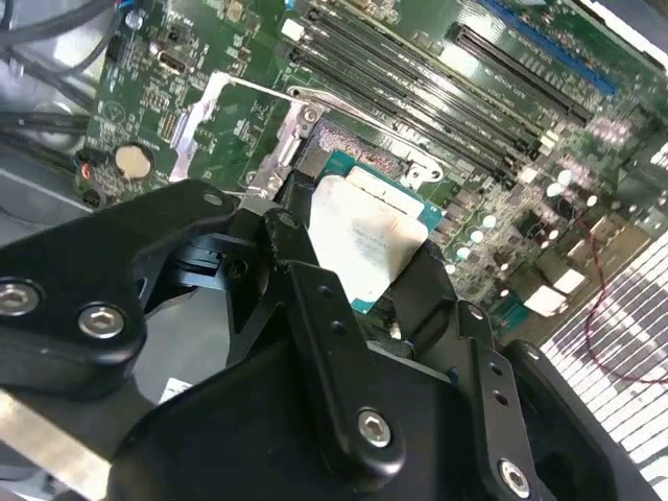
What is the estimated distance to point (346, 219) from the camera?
0.14 meters

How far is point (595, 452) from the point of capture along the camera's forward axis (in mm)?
87

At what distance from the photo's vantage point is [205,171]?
0.25 metres

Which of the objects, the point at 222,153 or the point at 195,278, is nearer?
the point at 195,278

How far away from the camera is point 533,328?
282 millimetres

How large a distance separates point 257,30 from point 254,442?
0.21 m

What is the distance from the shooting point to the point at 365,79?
22.2cm

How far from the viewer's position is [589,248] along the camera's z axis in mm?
259

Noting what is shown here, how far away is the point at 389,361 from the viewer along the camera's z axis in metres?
0.09

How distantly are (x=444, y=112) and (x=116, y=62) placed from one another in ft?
0.59

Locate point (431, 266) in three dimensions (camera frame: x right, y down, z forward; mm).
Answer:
(34, 7, 144)

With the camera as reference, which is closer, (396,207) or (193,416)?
(193,416)

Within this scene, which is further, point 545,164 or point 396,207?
point 545,164

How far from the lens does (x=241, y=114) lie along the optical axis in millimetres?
233

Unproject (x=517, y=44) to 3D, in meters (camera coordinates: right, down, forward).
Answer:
(0.097, -0.107, 0.215)

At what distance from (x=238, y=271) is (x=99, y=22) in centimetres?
19.7

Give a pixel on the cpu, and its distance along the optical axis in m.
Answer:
(360, 245), 0.149 m

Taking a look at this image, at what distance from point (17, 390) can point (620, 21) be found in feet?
0.66

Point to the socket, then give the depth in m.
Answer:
(336, 141), 0.235 m
